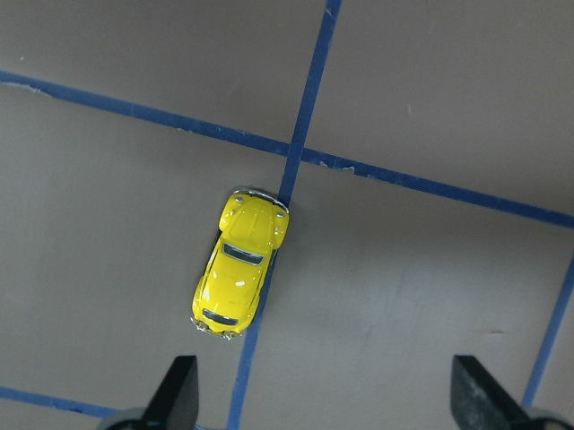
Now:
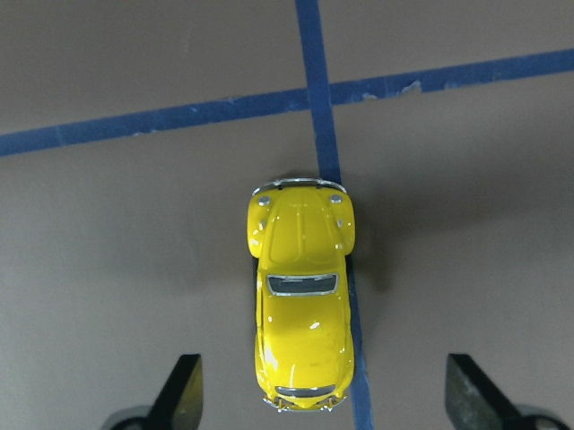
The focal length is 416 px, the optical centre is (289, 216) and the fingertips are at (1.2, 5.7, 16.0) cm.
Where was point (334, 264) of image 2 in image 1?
[264, 251]
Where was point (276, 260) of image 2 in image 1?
[232, 236]
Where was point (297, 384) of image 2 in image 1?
[217, 311]
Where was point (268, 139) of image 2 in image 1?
[256, 164]
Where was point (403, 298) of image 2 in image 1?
[297, 289]
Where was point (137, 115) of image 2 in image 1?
[185, 118]
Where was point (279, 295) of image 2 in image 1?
[227, 255]
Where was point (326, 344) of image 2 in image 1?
[242, 293]
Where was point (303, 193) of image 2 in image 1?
[263, 203]
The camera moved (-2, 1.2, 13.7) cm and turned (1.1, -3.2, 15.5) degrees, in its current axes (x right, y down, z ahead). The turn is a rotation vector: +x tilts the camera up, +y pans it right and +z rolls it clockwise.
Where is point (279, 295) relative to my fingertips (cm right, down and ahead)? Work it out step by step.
Same point in image 1: (227, 255)
Lens distortion: small
Corrected for the turn = (227, 255) rotated by (-1.1, 3.2, -15.5) degrees = (264, 275)
Parallax in y = 275 - 295 = -20 px
Pixels from centre = 275 - 216 = 59 px
Depth = (focal length * move down - pixels from centre * move ahead) / parallax = (416 * 1.2 - 59 * 13.7) / (-20) = (499.2 - 808.3) / (-20) = -309.1 / (-20) = 15.5 cm
Right of the camera = (x - centre x) * depth / focal length = (279 - 289) * 15.5 / 416 = -0.4 cm
Down from the camera = (y - centre y) * depth / focal length = (295 - 216) * 15.5 / 416 = 2.9 cm
From the fingertips = (right, down, depth) - fingertips = (-0.4, 2.9, 15.5) - (1.2, 5.7, 16.0) = (-1.6, -2.8, -0.5) cm
Between the fingers? no
